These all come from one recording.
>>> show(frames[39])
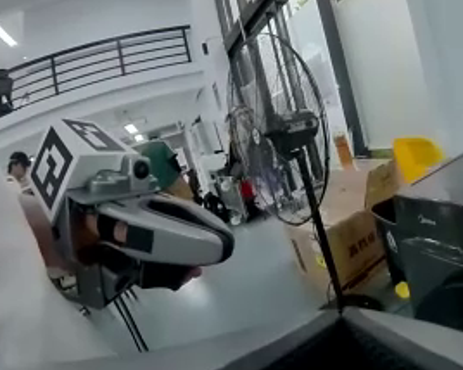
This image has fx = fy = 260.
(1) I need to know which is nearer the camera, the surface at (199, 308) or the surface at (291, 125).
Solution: surface at (291, 125)
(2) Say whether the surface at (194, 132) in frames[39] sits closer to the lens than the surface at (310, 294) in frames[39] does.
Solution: No
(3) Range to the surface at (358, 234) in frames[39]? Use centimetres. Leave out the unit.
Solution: 140
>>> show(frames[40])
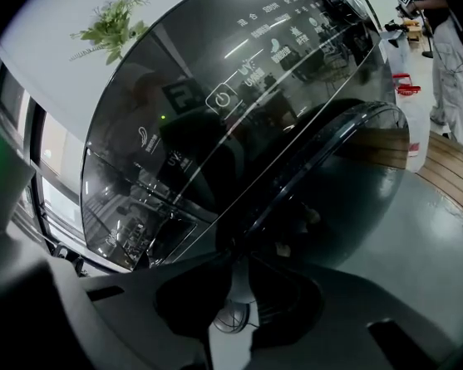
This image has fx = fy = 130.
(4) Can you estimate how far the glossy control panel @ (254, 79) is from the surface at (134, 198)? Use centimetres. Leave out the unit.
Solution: 13
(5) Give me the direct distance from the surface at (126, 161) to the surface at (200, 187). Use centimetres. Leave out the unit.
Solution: 6
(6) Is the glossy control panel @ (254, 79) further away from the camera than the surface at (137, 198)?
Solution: No
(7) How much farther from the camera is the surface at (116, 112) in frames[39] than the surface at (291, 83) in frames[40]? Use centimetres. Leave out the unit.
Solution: 488
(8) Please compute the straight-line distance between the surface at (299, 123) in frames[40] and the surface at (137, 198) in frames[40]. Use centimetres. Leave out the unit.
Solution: 14
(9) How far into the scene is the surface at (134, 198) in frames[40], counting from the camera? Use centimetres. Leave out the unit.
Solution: 9
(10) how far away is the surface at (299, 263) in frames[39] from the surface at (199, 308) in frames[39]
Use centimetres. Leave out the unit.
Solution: 88
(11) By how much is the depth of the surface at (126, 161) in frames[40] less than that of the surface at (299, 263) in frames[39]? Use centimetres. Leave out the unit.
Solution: 168
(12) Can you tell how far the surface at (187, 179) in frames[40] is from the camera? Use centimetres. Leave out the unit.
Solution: 9
